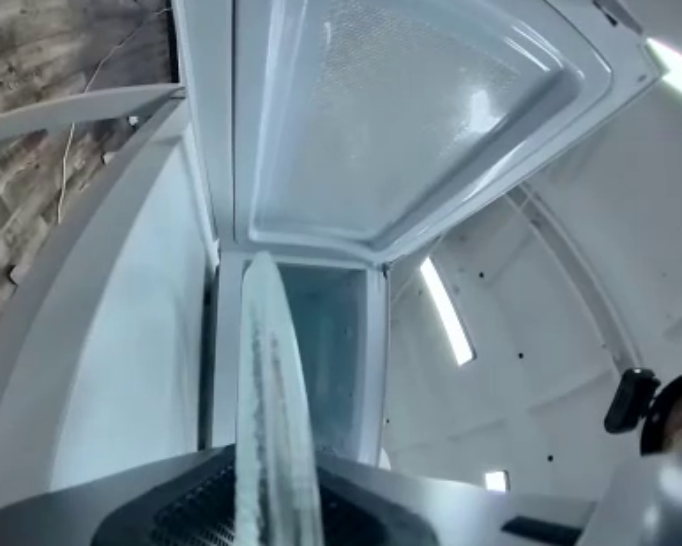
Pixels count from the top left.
Estimate the camera's range to point 446,370.
(A) 6.2 m
(B) 10.9 m
(C) 3.5 m
(D) 2.0 m

C

Does point 426,483 or point 497,407 sit farther from the camera?
(A) point 426,483
(B) point 497,407

B

0.3 m — is point 78,172 closer than that to the camera?
(A) No
(B) Yes

A

Camera-to-point 449,437 range?
(A) 1.8 m
(B) 3.2 m

B

Find out if point 292,294 is farther than 1.5 m from the camera
(A) No
(B) Yes

A

How far is point 412,274 from where the picture was taken?
(A) 4.0 m
(B) 7.5 m
(C) 2.2 m
(D) 13.8 m

A

